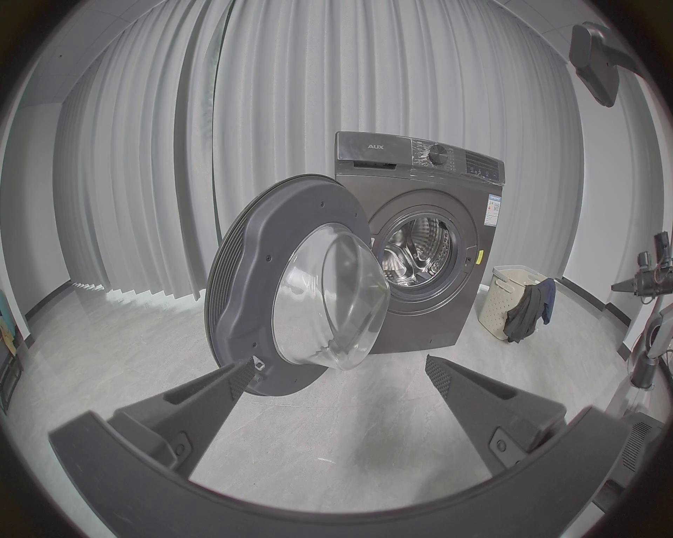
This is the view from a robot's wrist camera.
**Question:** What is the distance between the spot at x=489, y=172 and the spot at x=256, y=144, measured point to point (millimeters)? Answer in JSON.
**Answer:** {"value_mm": 1084}

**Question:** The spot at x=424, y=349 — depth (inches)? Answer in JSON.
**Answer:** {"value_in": 29.3}

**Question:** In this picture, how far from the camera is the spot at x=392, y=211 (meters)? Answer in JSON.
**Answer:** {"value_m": 0.513}

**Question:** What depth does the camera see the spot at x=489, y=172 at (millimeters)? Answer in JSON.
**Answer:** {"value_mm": 441}

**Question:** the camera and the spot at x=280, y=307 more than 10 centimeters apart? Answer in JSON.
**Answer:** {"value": true}

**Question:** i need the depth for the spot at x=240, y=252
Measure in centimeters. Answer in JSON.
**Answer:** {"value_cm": 21.5}

